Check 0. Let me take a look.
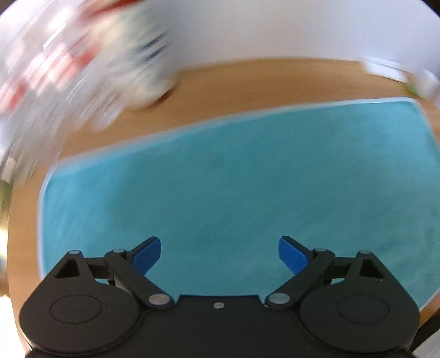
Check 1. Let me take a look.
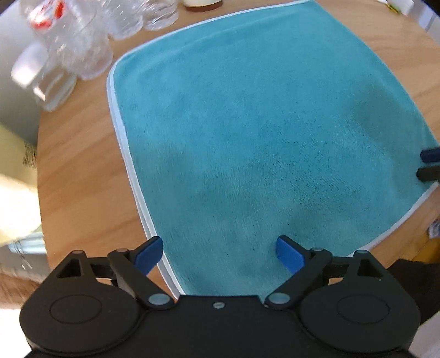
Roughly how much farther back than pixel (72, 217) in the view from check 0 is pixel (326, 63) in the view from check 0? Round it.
8 cm
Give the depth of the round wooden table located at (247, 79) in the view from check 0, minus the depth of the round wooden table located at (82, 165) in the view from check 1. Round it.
9 cm
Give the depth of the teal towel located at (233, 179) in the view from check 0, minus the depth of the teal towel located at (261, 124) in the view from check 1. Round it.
4 cm
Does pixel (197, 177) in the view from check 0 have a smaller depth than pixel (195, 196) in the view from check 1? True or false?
false
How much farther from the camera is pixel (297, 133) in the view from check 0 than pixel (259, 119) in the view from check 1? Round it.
5 cm
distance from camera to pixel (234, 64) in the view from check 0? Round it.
31 cm
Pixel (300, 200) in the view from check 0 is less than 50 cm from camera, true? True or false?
true
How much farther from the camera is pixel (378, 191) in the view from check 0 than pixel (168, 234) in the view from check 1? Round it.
3 cm
